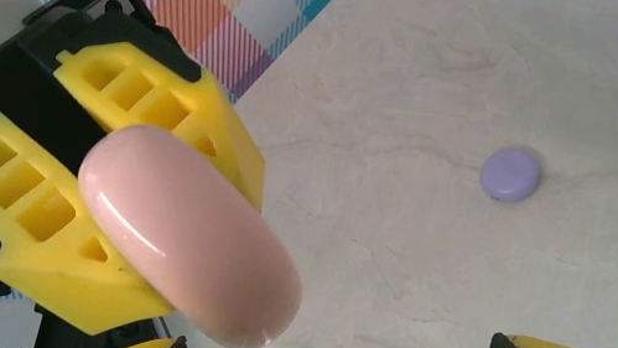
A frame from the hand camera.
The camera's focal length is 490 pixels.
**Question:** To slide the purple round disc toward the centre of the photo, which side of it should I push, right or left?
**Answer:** Right

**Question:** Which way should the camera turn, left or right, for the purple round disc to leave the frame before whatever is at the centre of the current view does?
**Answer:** Left

